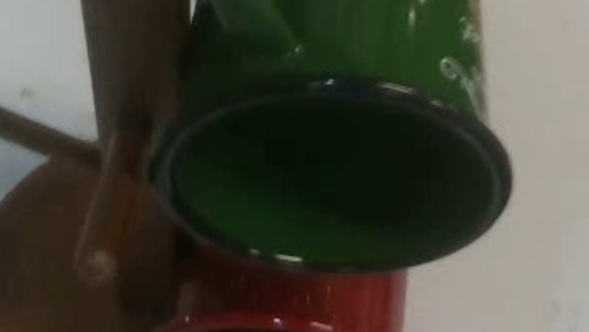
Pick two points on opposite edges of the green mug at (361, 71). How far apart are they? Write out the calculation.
Actual span: about 7.3 cm
Endpoints: (189, 43), (483, 91)
Apparent span = sqrt((483 - 189)^2 + (91 - 43)^2) = 298 px
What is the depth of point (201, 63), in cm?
24.5
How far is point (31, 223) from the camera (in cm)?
45.0
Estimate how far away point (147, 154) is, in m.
0.277
